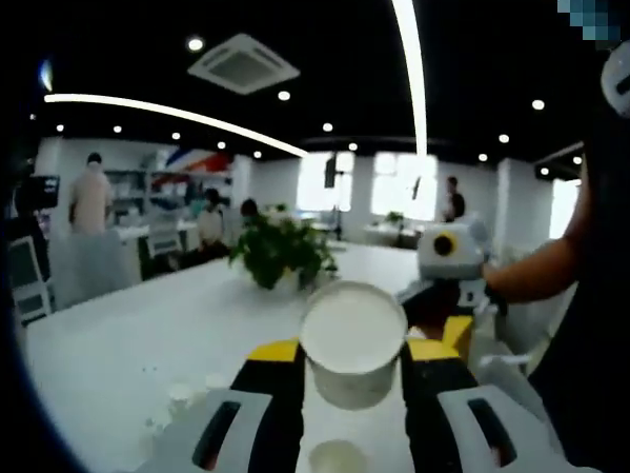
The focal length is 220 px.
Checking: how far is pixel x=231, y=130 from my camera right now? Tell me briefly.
Somewhere near 3.84 m.

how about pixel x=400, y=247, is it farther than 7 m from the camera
Nope

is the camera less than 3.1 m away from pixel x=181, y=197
Nope

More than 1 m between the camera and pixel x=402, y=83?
Yep

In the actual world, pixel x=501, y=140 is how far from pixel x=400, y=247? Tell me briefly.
They're about 3.36 m apart.

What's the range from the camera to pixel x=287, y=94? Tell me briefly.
Estimated at 2.58 m.

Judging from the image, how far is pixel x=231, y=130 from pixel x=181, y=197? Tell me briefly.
Around 2.07 m, point to point.

